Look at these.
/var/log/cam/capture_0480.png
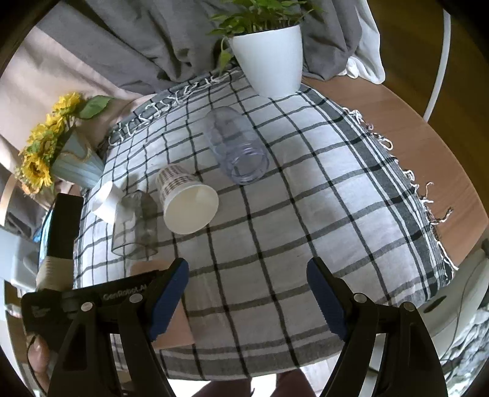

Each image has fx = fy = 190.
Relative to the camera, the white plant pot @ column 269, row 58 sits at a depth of 9.7 in.
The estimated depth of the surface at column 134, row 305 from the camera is 2.5 in.
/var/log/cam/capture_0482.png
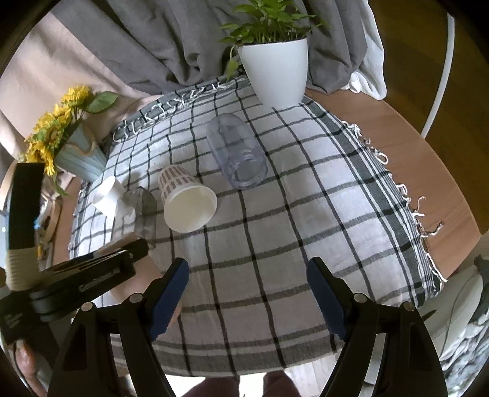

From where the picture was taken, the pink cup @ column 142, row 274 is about 6.4 in away.
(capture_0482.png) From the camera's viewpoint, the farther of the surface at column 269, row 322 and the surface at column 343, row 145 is the surface at column 343, row 145.
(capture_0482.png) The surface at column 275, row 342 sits 6.7 in from the camera.
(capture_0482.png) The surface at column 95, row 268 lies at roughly 3.8 in from the camera.
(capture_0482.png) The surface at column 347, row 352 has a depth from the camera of 1.7 in.
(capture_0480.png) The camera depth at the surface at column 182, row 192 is 8.0 in.
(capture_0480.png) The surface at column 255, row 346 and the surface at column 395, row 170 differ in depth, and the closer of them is the surface at column 255, row 346.
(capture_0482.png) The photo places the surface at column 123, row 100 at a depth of 15.5 in.
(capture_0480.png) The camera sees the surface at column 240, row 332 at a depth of 7.2 in.
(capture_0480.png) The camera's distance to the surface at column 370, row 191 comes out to 8.1 in.
